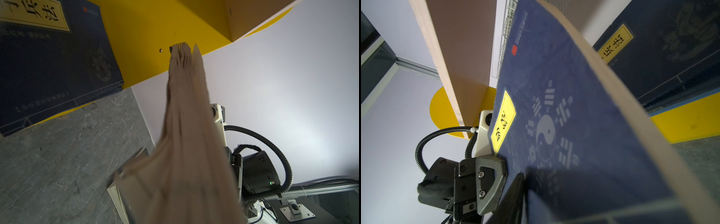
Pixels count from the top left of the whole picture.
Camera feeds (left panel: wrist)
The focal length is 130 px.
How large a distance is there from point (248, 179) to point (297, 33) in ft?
1.941

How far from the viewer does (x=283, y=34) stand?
504mm

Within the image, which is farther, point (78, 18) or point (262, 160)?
point (262, 160)

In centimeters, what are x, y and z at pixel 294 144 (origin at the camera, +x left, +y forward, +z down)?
(-54.4, 60.7, 15.6)

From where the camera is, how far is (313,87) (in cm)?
53.7

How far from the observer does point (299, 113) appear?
570 mm

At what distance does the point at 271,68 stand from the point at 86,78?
647mm

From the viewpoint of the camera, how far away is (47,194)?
23.7 centimetres

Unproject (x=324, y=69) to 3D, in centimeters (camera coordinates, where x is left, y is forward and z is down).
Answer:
(-58.8, 51.6, -15.5)

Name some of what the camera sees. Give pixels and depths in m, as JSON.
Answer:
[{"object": "navy book", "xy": [71, 60], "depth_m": 0.164}]

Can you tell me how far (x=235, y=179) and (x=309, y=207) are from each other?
808 mm

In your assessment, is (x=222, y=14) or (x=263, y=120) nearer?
(x=222, y=14)

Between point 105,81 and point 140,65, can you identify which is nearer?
point 105,81

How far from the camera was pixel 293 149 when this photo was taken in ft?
2.012

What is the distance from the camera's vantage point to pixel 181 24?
0.716ft

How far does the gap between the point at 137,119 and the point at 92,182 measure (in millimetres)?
281

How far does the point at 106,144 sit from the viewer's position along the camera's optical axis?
38.2 cm

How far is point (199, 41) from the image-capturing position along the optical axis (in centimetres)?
22.2
